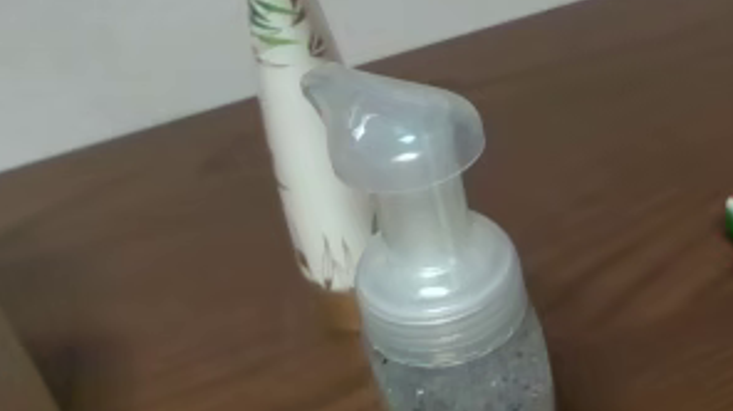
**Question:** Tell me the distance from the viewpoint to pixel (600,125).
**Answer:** 18.9 in

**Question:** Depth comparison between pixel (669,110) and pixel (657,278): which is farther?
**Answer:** Pixel (669,110)

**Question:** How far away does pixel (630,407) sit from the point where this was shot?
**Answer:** 12.0 in

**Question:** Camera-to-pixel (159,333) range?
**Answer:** 16.0 in

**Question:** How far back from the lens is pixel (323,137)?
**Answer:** 12.7 in

